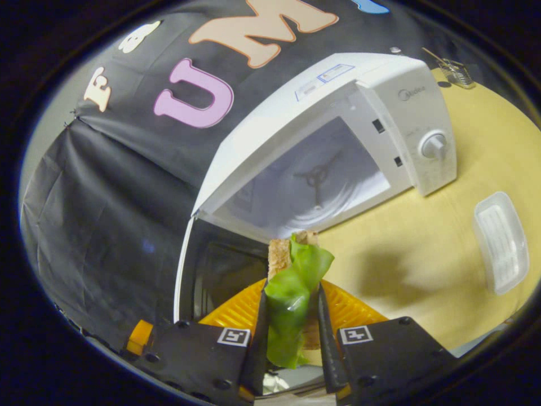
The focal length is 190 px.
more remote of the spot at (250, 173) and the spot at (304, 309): the spot at (250, 173)
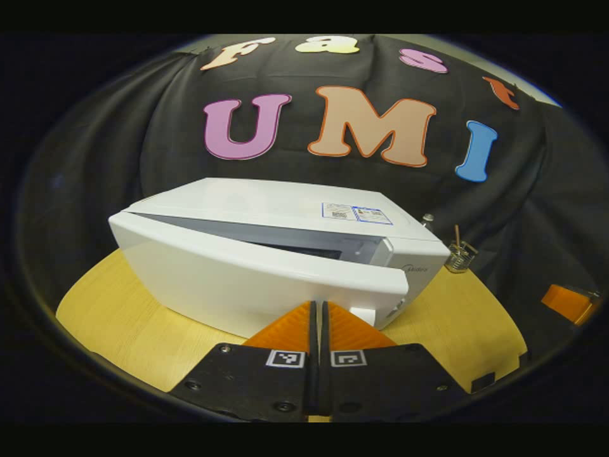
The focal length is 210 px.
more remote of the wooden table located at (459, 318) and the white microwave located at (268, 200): the wooden table
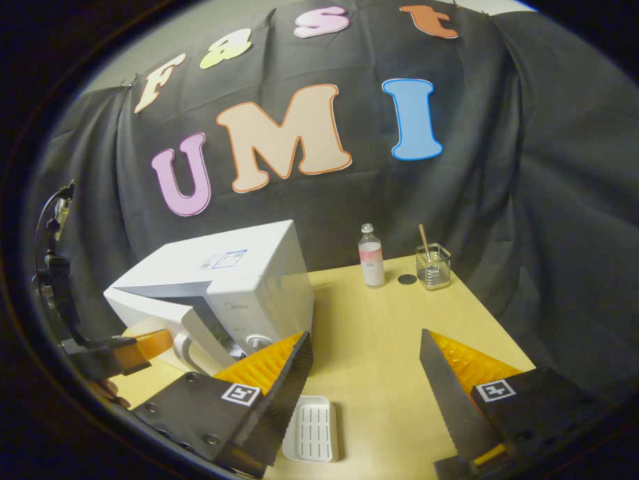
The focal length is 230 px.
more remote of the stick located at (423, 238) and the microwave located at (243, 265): the stick
